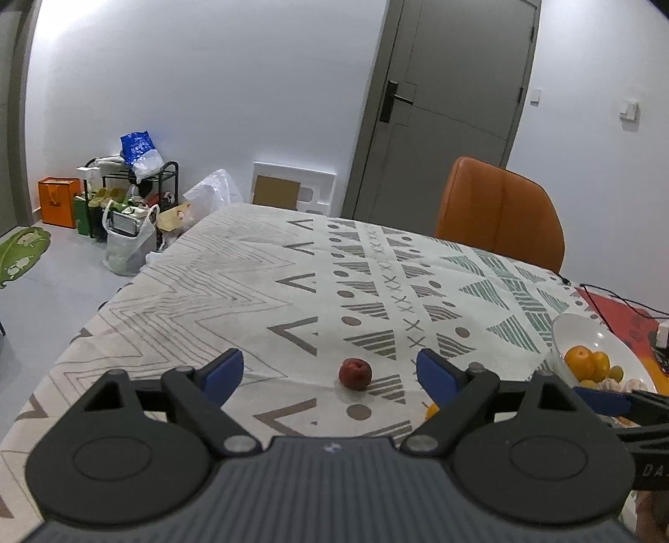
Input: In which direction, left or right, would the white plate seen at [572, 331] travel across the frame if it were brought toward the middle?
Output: Left.
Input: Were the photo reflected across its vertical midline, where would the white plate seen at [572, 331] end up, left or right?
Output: Left.
